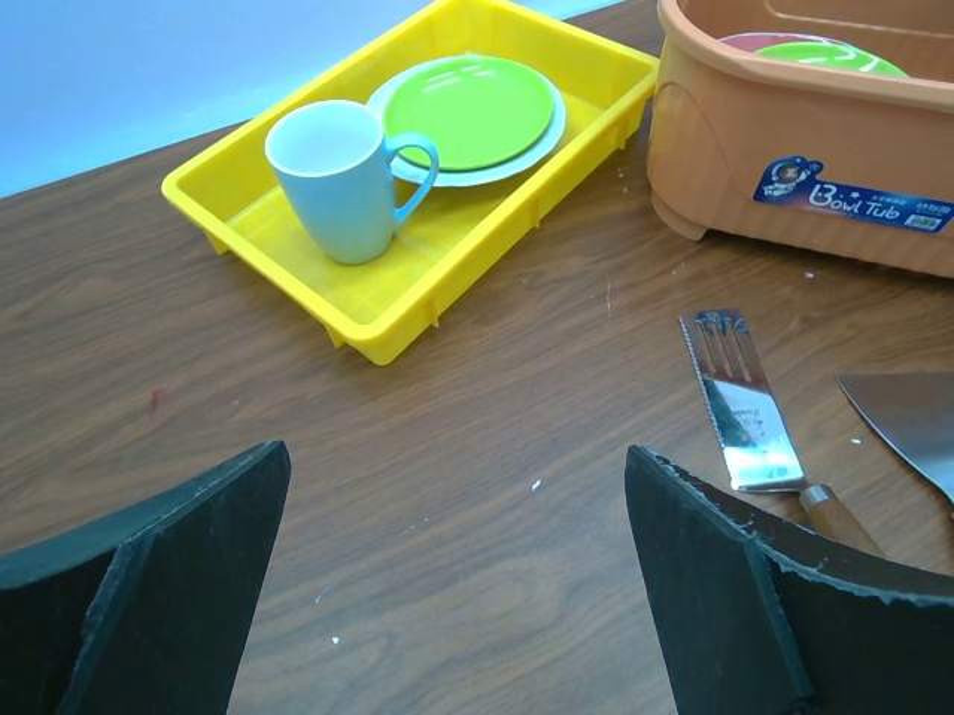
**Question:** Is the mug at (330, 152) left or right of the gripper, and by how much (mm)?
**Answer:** Relative to the jaws, the side-to-side position of the mug at (330, 152) is 104 millimeters to the left.

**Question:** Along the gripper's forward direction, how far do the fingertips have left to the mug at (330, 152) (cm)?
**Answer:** The forward offset of the mug at (330, 152) from the gripper's fingertips along the approach axis is 31.8 centimeters.

